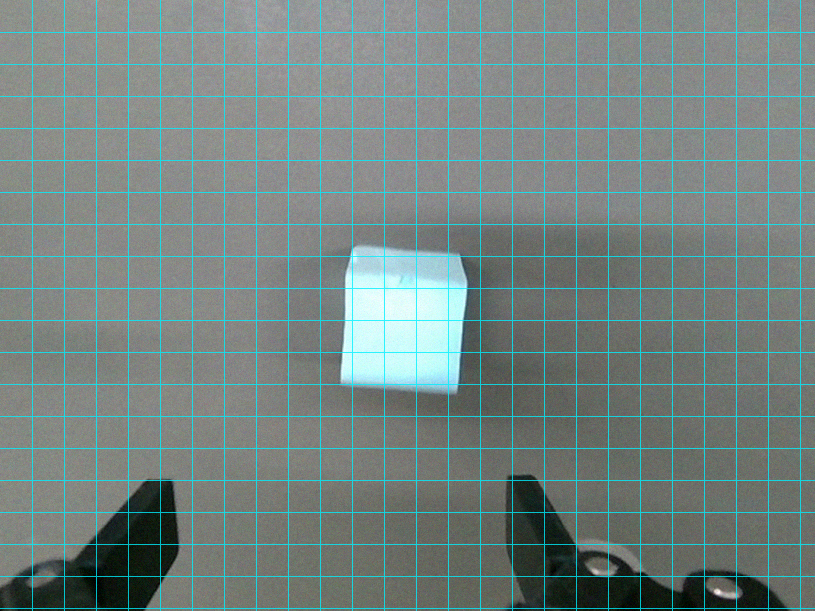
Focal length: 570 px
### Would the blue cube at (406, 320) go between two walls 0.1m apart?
Yes.

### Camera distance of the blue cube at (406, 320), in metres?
0.270m.

